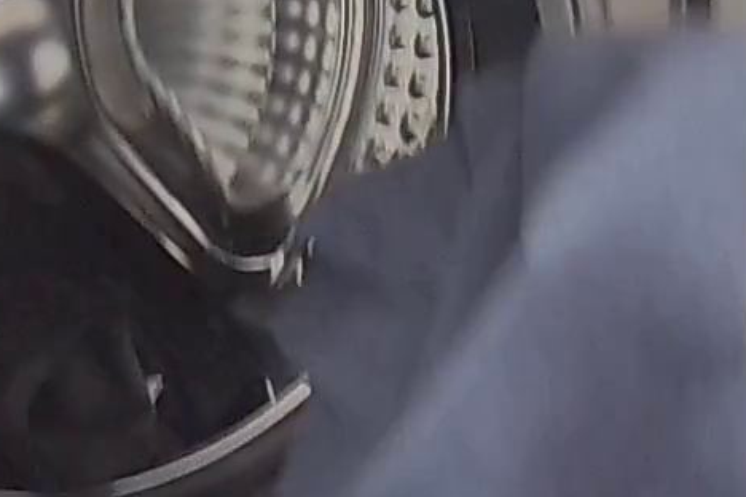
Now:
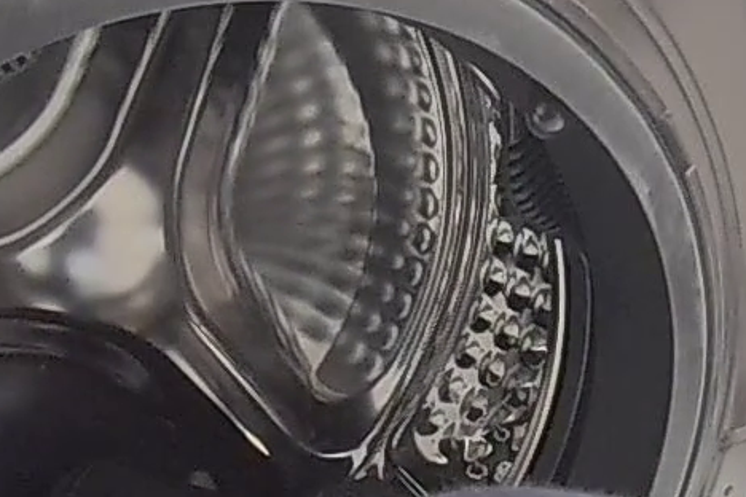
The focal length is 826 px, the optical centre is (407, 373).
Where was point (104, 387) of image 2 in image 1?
[23, 207]
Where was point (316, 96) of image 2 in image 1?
out of view
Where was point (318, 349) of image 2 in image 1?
[229, 164]
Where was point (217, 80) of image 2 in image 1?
out of view
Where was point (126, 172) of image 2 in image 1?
out of view
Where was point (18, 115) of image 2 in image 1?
out of view
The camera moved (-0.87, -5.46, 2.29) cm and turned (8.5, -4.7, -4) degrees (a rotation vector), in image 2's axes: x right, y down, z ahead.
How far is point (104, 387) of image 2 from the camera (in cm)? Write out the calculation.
In image 1: (23, 207)
Lens distortion: too large to triangulate
Estimated depth ≈ 47.1 cm
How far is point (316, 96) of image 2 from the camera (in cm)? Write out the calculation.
In image 1: out of view, so can't triangulate
Estimated depth ≈ 49.1 cm
